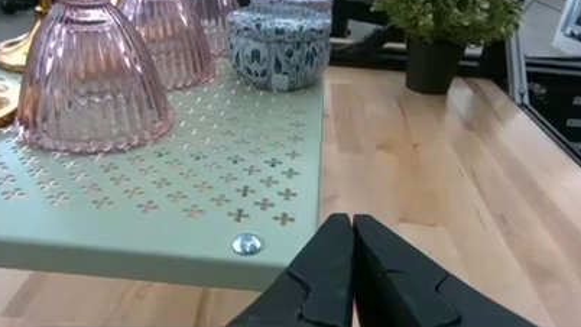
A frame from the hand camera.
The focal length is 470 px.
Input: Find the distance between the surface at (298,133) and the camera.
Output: around 22.8 centimeters
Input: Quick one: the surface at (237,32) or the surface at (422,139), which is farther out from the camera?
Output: the surface at (422,139)
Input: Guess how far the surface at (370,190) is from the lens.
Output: around 43.6 centimeters
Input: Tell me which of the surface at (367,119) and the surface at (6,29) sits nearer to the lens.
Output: the surface at (367,119)
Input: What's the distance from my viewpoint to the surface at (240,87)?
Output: around 28.3 centimeters
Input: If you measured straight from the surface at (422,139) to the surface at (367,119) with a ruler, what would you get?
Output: around 7.4 centimeters
